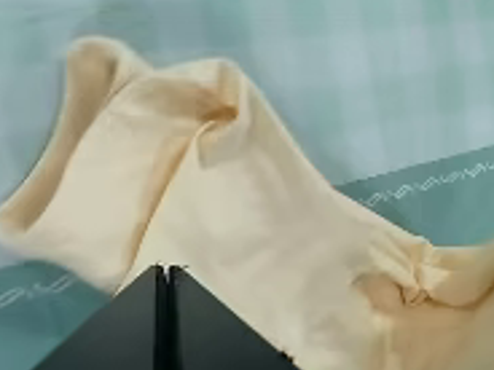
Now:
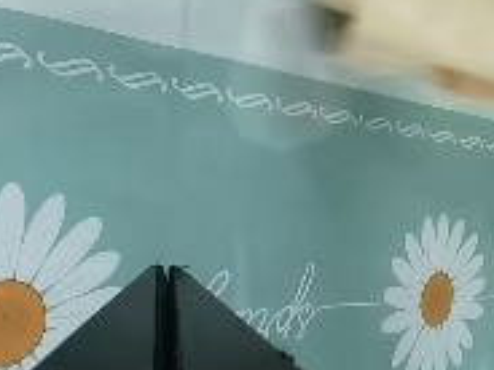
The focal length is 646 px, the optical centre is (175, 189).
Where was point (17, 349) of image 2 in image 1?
out of view
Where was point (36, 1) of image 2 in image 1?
out of view
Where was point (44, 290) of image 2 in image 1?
out of view
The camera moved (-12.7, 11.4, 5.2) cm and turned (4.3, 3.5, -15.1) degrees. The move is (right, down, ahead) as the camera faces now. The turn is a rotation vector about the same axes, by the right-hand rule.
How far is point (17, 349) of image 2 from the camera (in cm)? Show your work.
In image 1: out of view, so can't triangulate
Estimated depth ≈ 27.8 cm
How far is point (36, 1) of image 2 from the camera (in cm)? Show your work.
In image 1: out of view, so can't triangulate
Estimated depth ≈ 27.4 cm
